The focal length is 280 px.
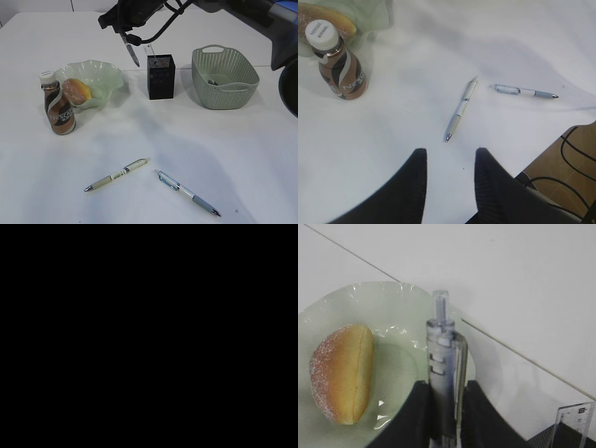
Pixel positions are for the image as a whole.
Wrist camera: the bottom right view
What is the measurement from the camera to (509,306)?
0.419 m

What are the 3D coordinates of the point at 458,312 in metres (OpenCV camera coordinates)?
(0.017, -0.034, 0.414)

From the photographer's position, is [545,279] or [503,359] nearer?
[503,359]

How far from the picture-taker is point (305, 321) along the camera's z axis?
0.340 meters

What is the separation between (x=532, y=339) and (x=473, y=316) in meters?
0.088

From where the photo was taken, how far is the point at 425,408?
9.4cm

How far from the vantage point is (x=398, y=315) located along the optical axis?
1.240 ft

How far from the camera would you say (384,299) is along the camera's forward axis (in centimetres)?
37.0

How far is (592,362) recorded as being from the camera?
1.237 ft

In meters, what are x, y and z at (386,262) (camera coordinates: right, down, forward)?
(-0.097, -0.120, 0.458)

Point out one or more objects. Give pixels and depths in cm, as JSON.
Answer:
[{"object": "pen", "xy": [445, 362], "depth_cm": 10.7}]

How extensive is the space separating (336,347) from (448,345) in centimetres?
24.0

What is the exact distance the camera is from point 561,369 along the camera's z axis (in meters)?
0.373

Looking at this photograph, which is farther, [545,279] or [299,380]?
[545,279]

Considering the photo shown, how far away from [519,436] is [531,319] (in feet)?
1.141

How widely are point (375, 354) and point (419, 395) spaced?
0.929ft

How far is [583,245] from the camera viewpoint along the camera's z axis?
1.567ft

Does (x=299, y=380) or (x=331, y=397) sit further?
(x=299, y=380)
